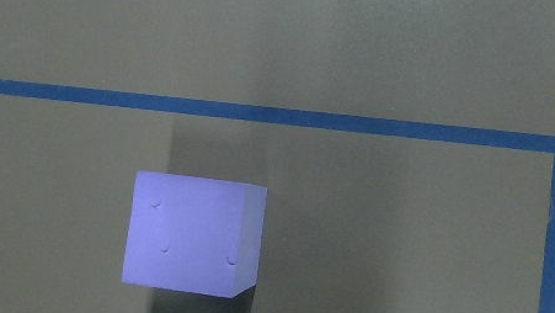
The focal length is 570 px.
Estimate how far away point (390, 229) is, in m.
0.347
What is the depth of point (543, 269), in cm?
33.5
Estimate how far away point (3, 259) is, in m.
0.378
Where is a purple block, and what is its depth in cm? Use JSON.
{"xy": [193, 235], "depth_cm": 30.1}
